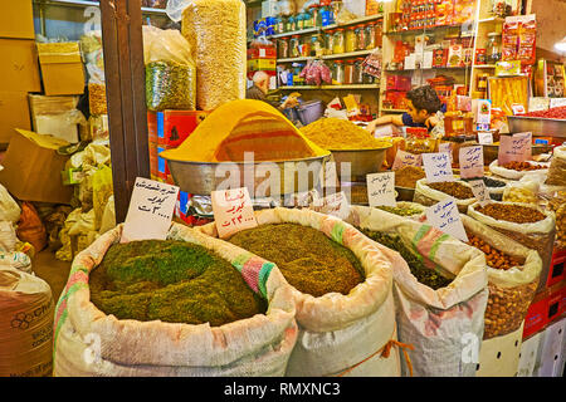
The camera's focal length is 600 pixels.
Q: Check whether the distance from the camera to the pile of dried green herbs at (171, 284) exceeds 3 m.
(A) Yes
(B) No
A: B
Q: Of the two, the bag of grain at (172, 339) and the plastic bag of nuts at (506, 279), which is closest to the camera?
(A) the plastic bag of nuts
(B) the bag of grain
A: B
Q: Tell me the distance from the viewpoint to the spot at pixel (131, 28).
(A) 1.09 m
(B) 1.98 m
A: B
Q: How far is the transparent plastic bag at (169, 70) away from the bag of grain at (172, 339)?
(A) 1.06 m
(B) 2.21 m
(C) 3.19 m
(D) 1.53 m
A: D
